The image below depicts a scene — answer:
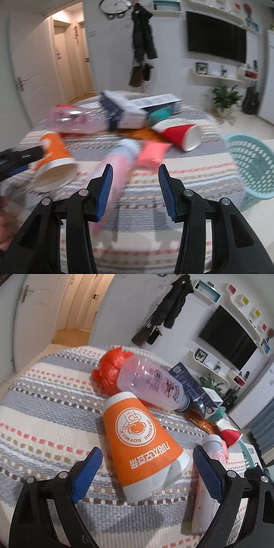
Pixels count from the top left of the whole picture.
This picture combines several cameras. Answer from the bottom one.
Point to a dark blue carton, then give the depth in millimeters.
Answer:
(196, 392), 245 millimeters

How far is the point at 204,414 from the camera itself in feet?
0.760

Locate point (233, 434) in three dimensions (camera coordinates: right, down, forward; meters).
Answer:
(0.233, 0.057, 0.246)

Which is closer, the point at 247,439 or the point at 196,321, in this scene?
the point at 196,321

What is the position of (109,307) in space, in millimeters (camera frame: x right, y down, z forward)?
(-384, -1318, 1241)

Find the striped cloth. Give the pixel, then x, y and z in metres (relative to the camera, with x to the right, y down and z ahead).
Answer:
[42, 421], at (-0.130, 0.013, 0.142)

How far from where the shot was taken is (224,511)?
1.44 inches

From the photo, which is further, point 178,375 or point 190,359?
point 190,359

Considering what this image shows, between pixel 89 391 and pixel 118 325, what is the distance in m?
1.630

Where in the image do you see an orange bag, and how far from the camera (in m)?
(108, 373), 0.198 m

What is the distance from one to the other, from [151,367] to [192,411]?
0.515ft

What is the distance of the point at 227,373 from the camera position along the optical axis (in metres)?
1.856

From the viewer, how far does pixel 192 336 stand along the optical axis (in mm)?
1487

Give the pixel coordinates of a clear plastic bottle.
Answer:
[152,383]

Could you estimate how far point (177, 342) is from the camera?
1.570m

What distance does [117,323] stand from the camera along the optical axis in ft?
4.614

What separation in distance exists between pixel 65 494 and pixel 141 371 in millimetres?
164

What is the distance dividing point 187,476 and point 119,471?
0.384 feet

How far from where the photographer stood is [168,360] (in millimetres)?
1787

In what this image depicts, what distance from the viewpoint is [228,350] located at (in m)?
1.492

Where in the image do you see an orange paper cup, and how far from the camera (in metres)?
(139, 440), 0.129 metres

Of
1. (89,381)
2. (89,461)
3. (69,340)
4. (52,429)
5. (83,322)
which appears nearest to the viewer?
(89,461)

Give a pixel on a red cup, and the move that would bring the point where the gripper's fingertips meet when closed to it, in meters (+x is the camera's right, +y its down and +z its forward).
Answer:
(230,434), offset (0.212, 0.019, 0.120)
